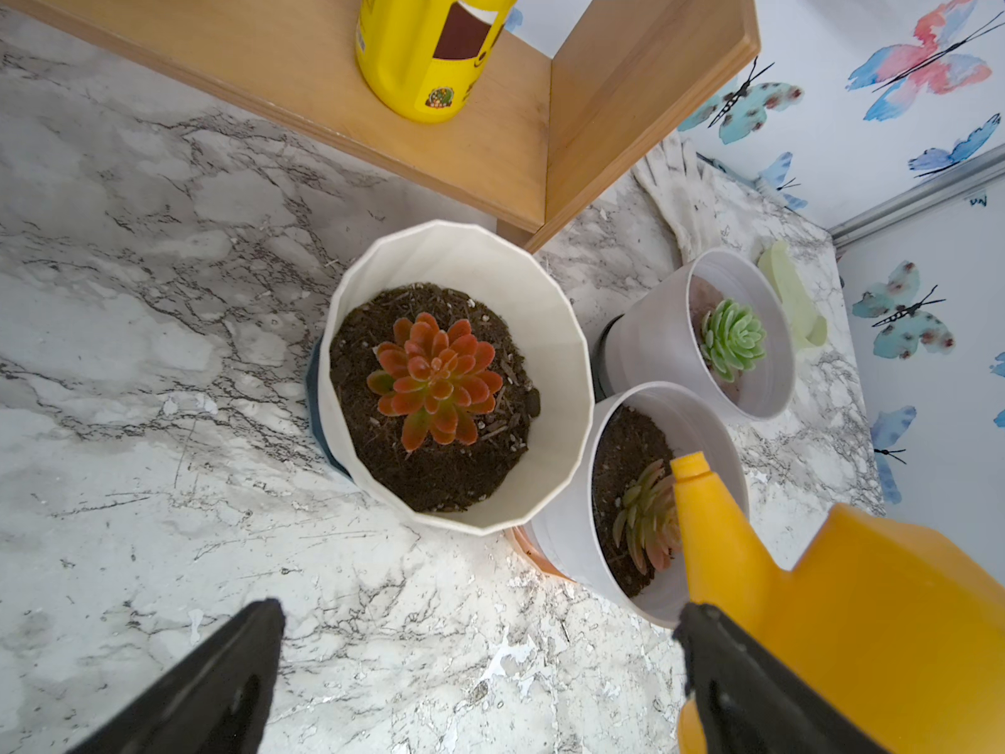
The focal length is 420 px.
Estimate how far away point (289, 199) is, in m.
0.299
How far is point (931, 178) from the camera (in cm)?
64.4
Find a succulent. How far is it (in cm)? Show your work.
Location: (434, 383)
Endpoints: (379, 395), (486, 369)
Span in the image = sqrt((486 - 379)^2 + (395 - 369)^2) = 110 px
Real span ≈ 5.6 cm
Depth = focal length * real span / span in the image = 420 * 5.6 / 110 = 21.4 cm
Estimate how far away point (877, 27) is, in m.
0.457
